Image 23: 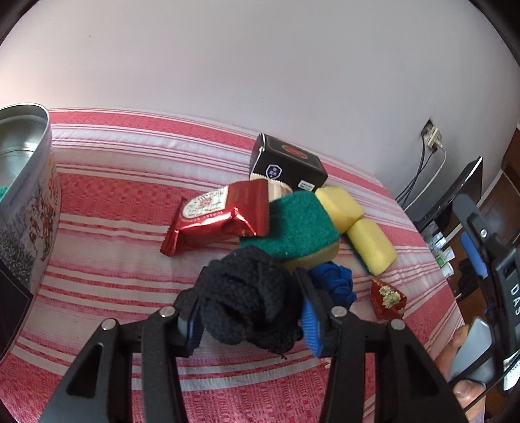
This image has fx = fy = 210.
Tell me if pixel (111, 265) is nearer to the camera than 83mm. No.
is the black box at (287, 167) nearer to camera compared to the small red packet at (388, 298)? No.
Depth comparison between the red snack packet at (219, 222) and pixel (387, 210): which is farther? The more distant is pixel (387, 210).
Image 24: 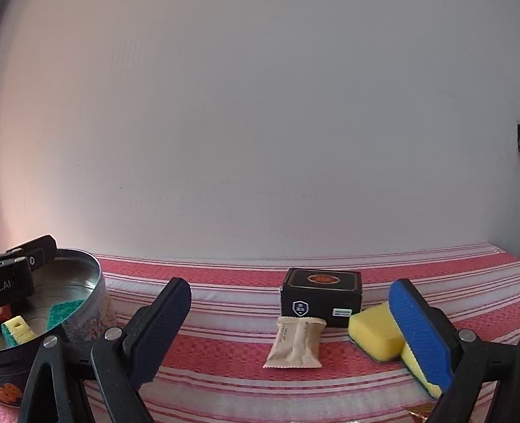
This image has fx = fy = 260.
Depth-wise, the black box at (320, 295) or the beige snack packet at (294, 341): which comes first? That would be the beige snack packet.
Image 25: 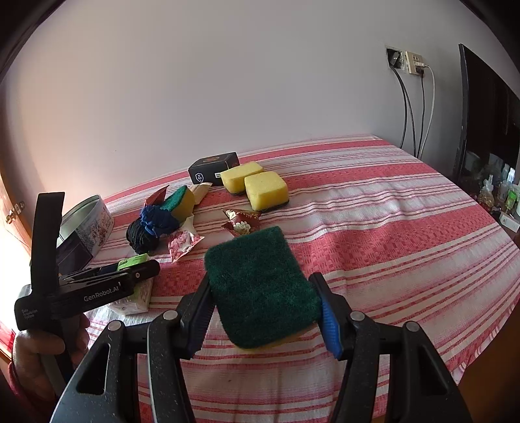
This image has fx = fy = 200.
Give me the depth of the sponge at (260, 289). It's roughly 100mm from the lens.
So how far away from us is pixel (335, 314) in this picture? Close to 76mm.
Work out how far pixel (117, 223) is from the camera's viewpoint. Its depth is about 359mm.
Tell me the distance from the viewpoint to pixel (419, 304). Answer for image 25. Around 124mm.
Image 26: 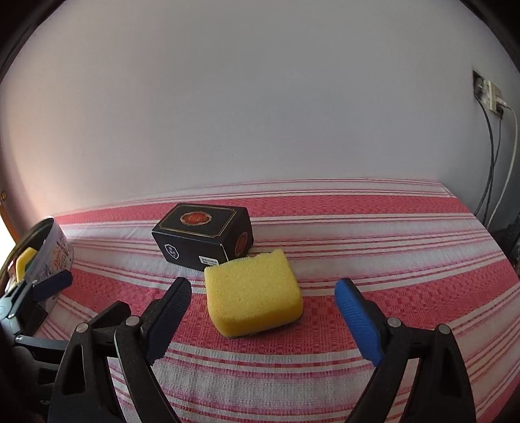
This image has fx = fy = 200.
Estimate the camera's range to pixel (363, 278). Around 172mm.
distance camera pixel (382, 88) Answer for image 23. Depth: 368mm.
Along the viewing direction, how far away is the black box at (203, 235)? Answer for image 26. Around 174mm.
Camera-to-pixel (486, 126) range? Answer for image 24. Close to 368mm.
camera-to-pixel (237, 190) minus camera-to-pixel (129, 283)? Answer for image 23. Around 37mm, I think.
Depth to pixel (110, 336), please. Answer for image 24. 67mm from the camera.
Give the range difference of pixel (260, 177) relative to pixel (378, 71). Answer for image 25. That's about -95mm.
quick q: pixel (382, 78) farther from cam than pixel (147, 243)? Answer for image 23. Yes.
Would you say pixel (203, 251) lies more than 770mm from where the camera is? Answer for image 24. No.
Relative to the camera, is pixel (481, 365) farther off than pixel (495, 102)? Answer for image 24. No.
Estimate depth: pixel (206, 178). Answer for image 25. Roughly 374mm from the viewpoint.
